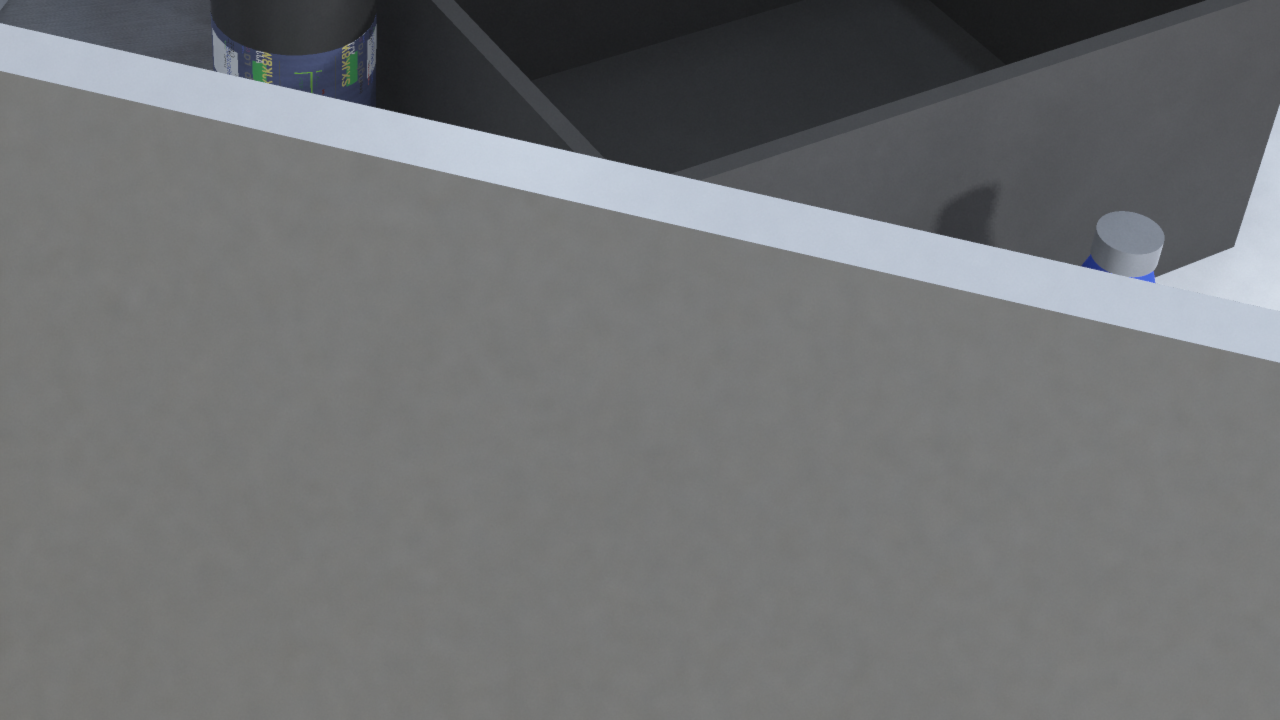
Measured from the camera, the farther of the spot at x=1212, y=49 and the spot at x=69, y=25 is the spot at x=69, y=25.
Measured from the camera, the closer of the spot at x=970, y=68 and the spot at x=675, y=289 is the spot at x=675, y=289.
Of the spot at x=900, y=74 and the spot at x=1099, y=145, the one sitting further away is the spot at x=900, y=74.
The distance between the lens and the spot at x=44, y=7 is 133 centimetres.
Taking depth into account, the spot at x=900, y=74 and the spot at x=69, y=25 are 47 centimetres apart.
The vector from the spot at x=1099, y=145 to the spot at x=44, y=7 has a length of 59 centimetres.
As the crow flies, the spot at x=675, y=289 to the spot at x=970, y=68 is 79 centimetres.
